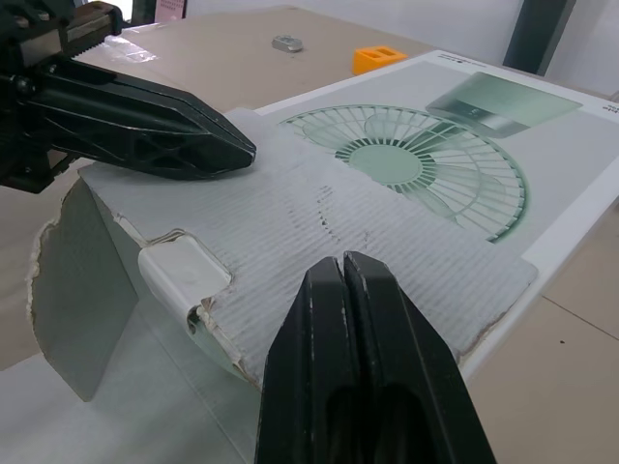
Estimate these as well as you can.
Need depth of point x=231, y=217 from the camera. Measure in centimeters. 12.7 cm
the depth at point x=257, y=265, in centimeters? 11.2 cm
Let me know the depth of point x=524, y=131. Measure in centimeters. 17.6 cm
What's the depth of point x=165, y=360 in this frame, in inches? 6.7 in
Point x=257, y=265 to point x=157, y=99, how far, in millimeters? 67 mm
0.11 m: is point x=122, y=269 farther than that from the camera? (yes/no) yes
